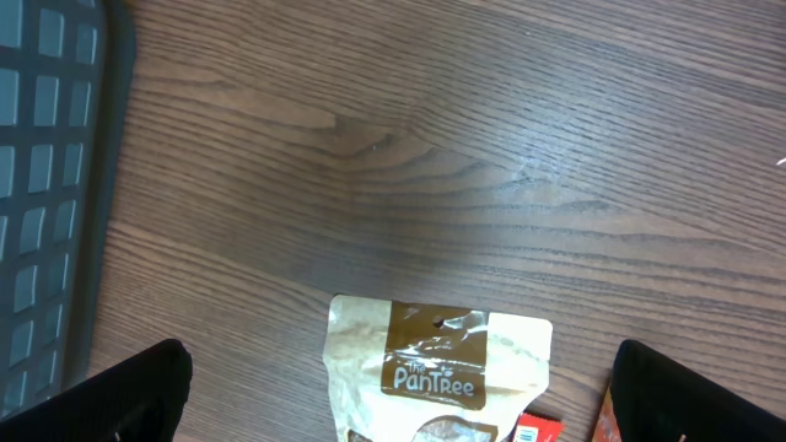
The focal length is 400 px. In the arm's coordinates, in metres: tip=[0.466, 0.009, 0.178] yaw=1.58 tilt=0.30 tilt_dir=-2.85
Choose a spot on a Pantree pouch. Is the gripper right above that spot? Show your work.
Pantree pouch: pixel (437, 368)
Going straight down, the gripper lands at: (417, 227)
Offset right in the picture ≈ 0.015 m
Offset up in the picture ≈ -0.093 m
Picture right, in the arm's axes = (cos(yaw), sin(yaw)) = (cos(1.58), sin(1.58)) = (-0.009, 1.000)
Picture up, in the arm's axes = (-sin(yaw), cos(yaw)) = (-1.000, -0.009)
Move = offset right * picture right + offset up * picture up = 0.015 * (-0.009, 1.000) + (-0.093) * (-1.000, -0.009) = (0.093, 0.016) m
New position = tip + move = (0.466, 0.009) + (0.093, 0.016) = (0.559, 0.025) m
Length of the move = sqrt(0.093^2 + 0.016^2) = 0.094 m
Lined up (within 0.02 m)? 0.094 >= 0.02, so no
